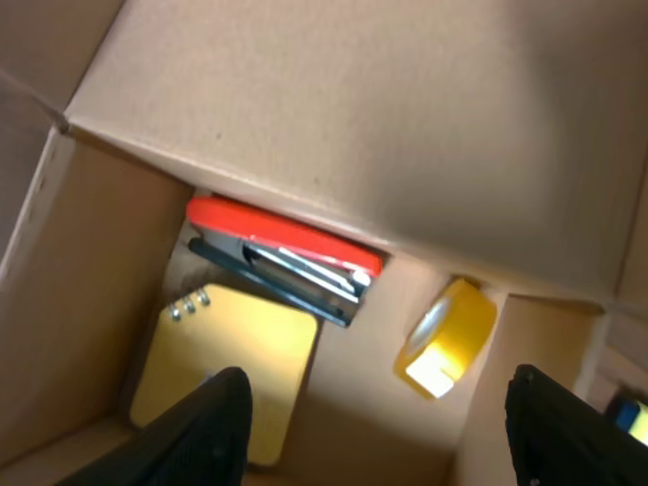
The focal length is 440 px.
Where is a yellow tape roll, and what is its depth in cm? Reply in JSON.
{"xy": [448, 336], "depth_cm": 18.8}
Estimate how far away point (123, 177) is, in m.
0.18
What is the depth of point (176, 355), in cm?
22.3
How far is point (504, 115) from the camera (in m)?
0.15
